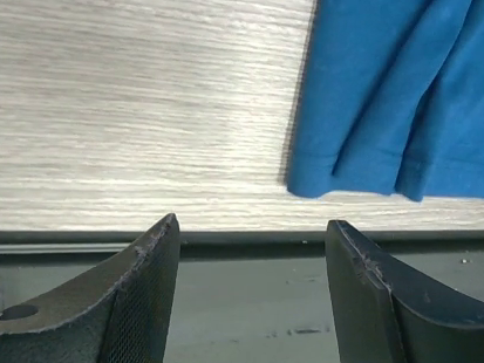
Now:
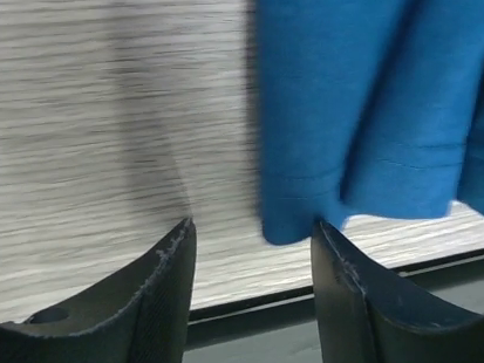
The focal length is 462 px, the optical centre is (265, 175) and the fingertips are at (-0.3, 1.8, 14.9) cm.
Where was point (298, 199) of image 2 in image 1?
[311, 167]
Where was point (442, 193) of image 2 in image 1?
[388, 180]
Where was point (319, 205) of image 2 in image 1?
[321, 173]
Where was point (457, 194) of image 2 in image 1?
[396, 184]
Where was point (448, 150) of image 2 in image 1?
[393, 156]
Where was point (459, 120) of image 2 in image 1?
[400, 140]
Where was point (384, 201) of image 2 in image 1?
[357, 178]
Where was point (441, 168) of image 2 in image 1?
[388, 165]
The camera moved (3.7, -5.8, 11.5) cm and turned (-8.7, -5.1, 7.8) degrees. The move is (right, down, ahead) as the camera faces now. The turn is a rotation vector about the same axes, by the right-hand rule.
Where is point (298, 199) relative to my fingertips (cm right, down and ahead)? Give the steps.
Same point in image 1: (311, 167)
Lens distortion: small
With the camera's turn undone = (311, 167) rotated by (8.7, 5.1, -7.8) degrees = (348, 86)
Disparity in y = 86 - 199 = -113 px
Pixels from centre = 86 - 175 = -89 px
Depth = (focal length * move down - pixels from centre * move ahead) / disparity = (462 * (-5.8) - (-89) * 11.5) / (-113) = (-2679.6 - (-1023.5)) / (-113) = -1656.1 / (-113) = 14.7 cm
Right of the camera = (x - centre x) * depth / focal length = (298 - 265) * 14.7 / 462 = 1.0 cm
Down from the camera = (y - centre y) * depth / focal length = (199 - 175) * 14.7 / 462 = 0.8 cm
From the fingertips = (right, down, depth) - fingertips = (1.0, 0.8, 14.7) - (-0.3, 1.8, 14.9) = (1.3, -1.0, -0.2) cm
If I closed now, would that point be between the fingertips? maybe
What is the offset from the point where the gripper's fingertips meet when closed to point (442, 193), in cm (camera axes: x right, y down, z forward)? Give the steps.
Same point in image 1: (388, 180)
Lens distortion: small
With the camera's turn undone = (388, 180) rotated by (8.7, 5.1, -7.8) degrees = (430, 88)
Disparity in y = 88 - 193 = -105 px
Pixels from centre = 88 - 175 = -87 px
Depth = (focal length * move down - pixels from centre * move ahead) / disparity = (462 * (-5.8) - (-87) * 11.5) / (-105) = (-2679.6 - (-1000.5)) / (-105) = -1679.1 / (-105) = 16.0 cm
Right of the camera = (x - centre x) * depth / focal length = (442 - 265) * 16.0 / 462 = 6.1 cm
Down from the camera = (y - centre y) * depth / focal length = (193 - 175) * 16.0 / 462 = 0.6 cm
From the fingertips = (right, down, depth) - fingertips = (6.1, 0.6, 16.0) - (-0.3, 1.8, 14.9) = (6.4, -1.2, 1.1) cm
If I closed now, would that point be between the fingertips? no
